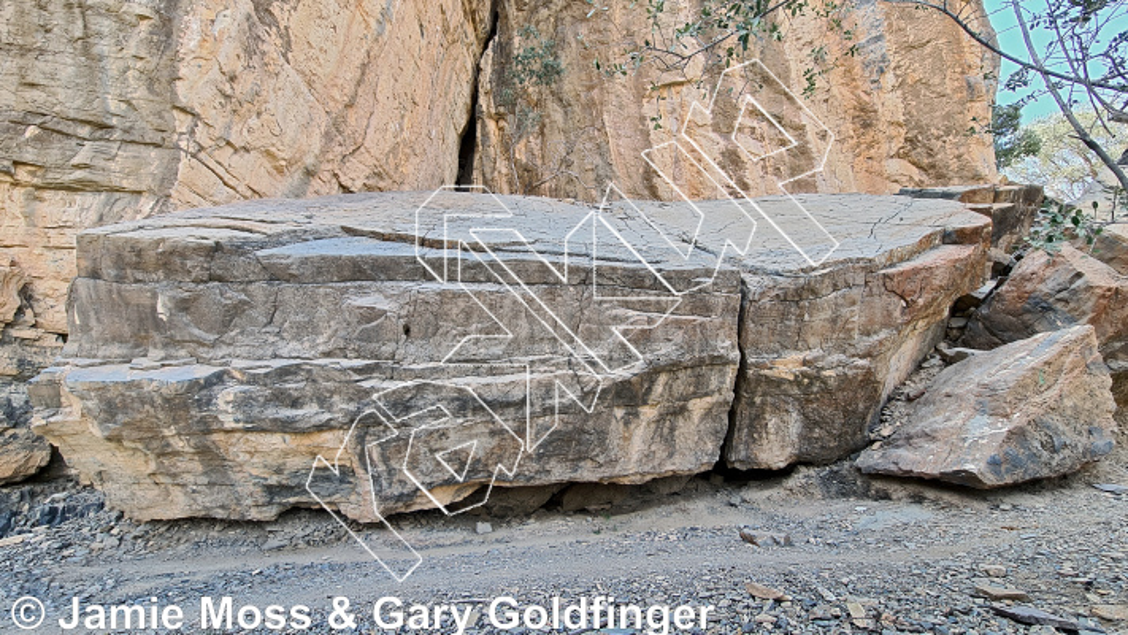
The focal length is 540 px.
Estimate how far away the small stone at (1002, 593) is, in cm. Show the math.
Edges: (974, 590), (1029, 598)
Physical size ≈ 25.2 cm
Apparent size = √((1029 - 974)² + (598 - 590)²) = 56 px
Distance = focal length × physical size / apparent size = 540 × 25.2 / 56 = 243.0 cm
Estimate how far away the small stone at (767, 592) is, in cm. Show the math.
Edges: (745, 584), (790, 599)
Physical size ≈ 23.4 cm
Apparent size = √((790 - 745)² + (599 - 584)²) = 47 px
Distance = focal length × physical size / apparent size = 540 × 23.4 / 47 = 268.9 cm
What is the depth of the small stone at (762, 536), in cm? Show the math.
Edges: (739, 535), (792, 542)
Physical size ≈ 34.4 cm
Apparent size = √((792 - 739)² + (542 - 535)²) = 53 px
Distance = focal length × physical size / apparent size = 540 × 34.4 / 53 = 350.5 cm
